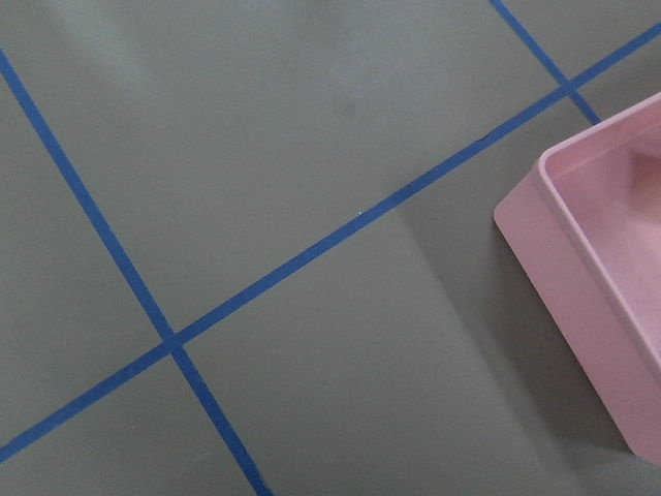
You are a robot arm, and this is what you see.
Is distance camera to pixel <44, 393> smaller than 10 centimetres? Reply YES or NO.
=> NO
Okay, pixel <248, 30> versus pixel <49, 319>: which one's closer to the camera?
=> Pixel <49, 319>
What's the depth to pixel <177, 301>? No need to be exact.
=> About 37 centimetres
What is the distance between the camera and pixel <295, 163>? No need to be exact.
=> About 40 centimetres
